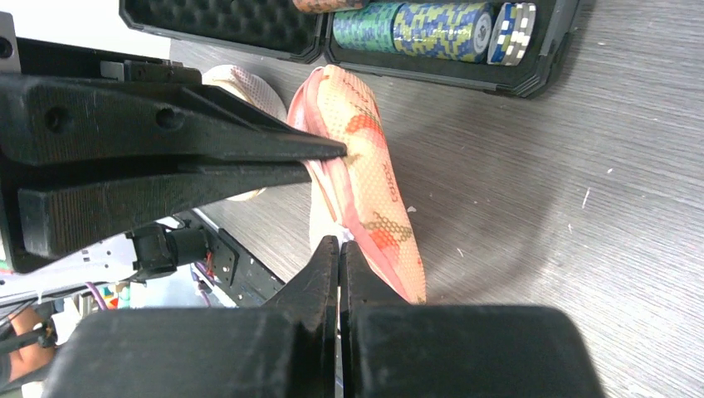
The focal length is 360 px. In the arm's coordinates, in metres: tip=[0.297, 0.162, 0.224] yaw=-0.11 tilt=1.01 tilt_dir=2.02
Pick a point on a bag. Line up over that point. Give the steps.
Bag: at (365, 158)
Going straight down, the gripper lands at: (500, 210)
Offset right in the image ≈ -0.008 m
Offset up in the image ≈ 0.037 m
Image right, in the arm's axes = (cos(yaw), sin(yaw)) = (cos(-0.11), sin(-0.11)) = (0.994, -0.110)
Image up, in the arm's axes = (-sin(yaw), cos(yaw)) = (0.110, 0.994)
Move = offset right × image right + offset up × image up = -0.008 × (0.994, -0.110) + 0.037 × (0.110, 0.994) = (-0.004, 0.038) m
Target = tip + move = (0.297, 0.162) + (-0.004, 0.038) = (0.293, 0.200) m
Length of the move = √((-0.004)² + 0.038²) = 0.038 m
Lined up to begin with (within 0.02 m)? 0.038 ≥ 0.02, so no
